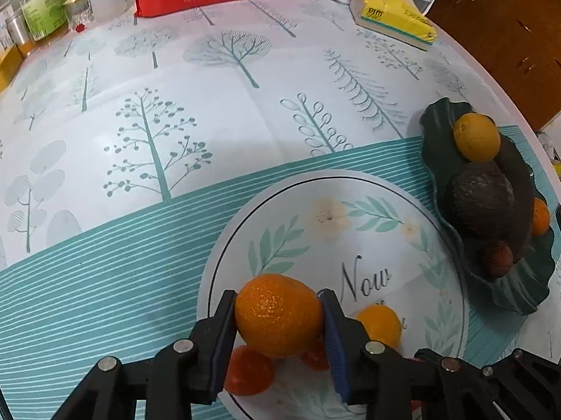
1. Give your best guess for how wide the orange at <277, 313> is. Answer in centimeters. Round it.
4 centimeters, roughly.
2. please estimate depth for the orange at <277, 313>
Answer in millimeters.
That's 96 millimeters.
